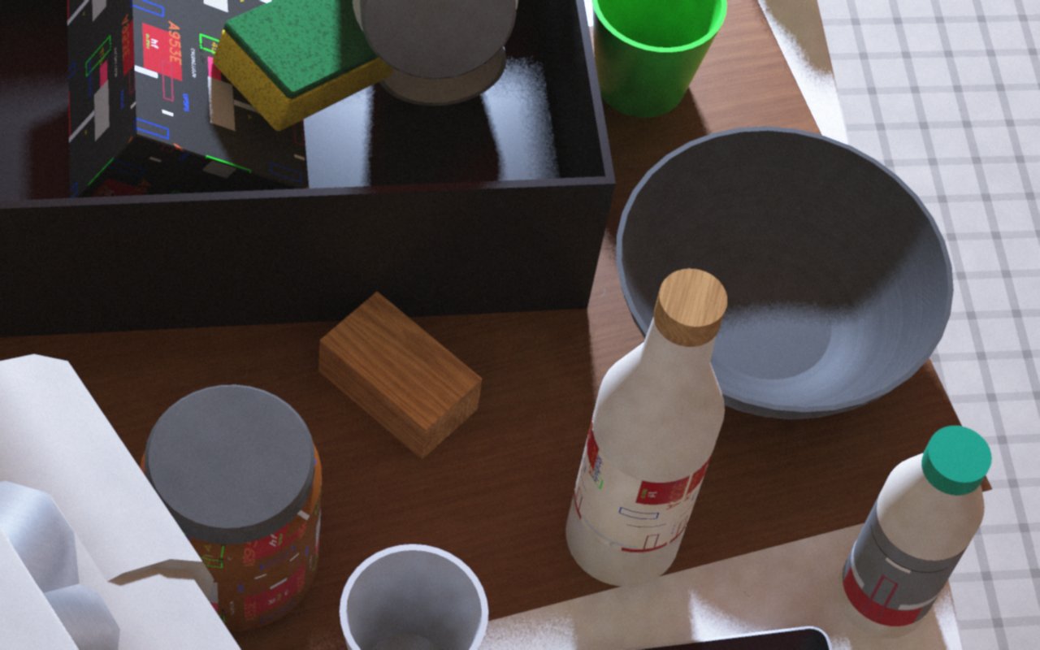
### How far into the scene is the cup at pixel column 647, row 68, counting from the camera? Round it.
around 1.3 m

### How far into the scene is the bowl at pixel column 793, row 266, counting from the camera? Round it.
around 1.3 m

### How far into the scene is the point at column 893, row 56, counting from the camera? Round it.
around 2.2 m

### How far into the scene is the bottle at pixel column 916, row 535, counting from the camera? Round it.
around 1.0 m

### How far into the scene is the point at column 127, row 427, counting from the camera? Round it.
around 1.2 m

